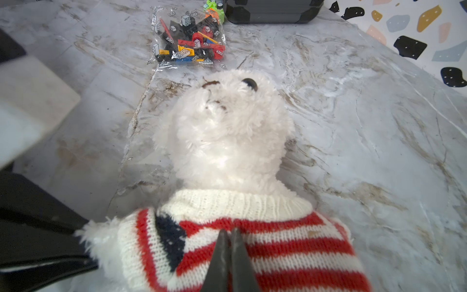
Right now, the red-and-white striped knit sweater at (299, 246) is 4 cm from the gripper tips.
